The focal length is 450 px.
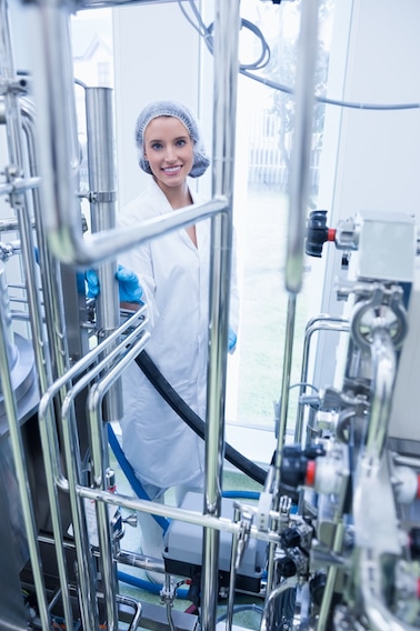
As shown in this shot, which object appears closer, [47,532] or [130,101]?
[47,532]

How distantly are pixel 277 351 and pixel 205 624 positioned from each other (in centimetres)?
231

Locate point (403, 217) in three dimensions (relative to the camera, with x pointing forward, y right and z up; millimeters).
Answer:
(592, 255, 129)

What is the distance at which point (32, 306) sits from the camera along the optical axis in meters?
0.73

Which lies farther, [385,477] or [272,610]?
[272,610]

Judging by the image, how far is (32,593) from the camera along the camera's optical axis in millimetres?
1171

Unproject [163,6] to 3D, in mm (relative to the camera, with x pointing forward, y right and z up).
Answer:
(1527, -157, 1053)

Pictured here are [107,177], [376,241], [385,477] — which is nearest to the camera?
[385,477]

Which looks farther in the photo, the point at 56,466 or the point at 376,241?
the point at 56,466

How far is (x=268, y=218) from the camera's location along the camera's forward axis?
2074mm

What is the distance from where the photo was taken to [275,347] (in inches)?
121

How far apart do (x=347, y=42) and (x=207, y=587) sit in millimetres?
1567

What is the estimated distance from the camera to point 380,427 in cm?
45

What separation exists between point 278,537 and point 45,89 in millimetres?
626

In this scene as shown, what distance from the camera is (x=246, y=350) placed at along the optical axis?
297 centimetres

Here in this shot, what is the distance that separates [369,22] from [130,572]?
6.35 ft

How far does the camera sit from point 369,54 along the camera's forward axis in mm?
1421

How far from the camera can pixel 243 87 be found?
166 cm

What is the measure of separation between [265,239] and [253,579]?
1.50 m

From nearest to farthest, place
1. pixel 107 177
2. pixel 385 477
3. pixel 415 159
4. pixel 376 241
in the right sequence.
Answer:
pixel 385 477, pixel 376 241, pixel 107 177, pixel 415 159

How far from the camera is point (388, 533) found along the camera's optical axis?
0.38 metres

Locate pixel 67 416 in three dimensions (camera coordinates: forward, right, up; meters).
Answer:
(0.67, -0.21, -0.15)

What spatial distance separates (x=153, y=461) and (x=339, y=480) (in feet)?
3.64
